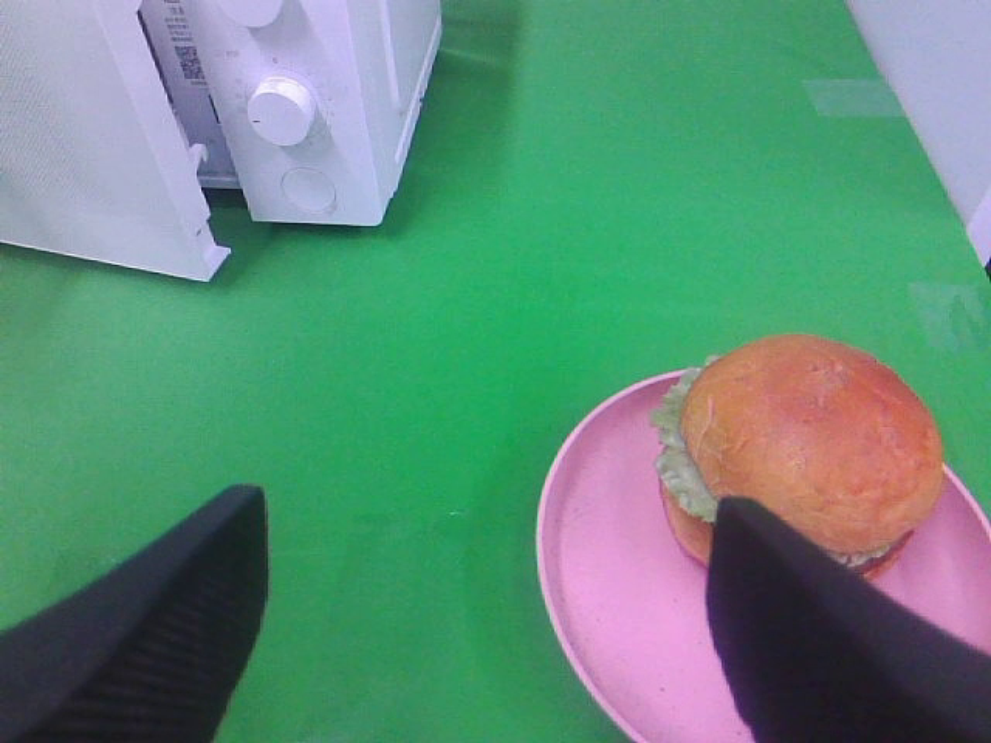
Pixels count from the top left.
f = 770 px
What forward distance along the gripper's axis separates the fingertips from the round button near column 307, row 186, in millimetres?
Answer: Close to 403 mm.
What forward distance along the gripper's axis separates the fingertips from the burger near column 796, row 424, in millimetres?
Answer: Close to 169 mm.
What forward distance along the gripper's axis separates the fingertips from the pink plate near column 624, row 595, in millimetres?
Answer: Close to 193 mm.
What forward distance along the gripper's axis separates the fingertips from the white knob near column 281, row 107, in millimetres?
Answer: Close to 361 mm.
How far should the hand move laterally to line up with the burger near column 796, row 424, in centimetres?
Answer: Roughly 12.1 cm right for the burger near column 796, row 424.
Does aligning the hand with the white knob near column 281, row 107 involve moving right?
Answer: no
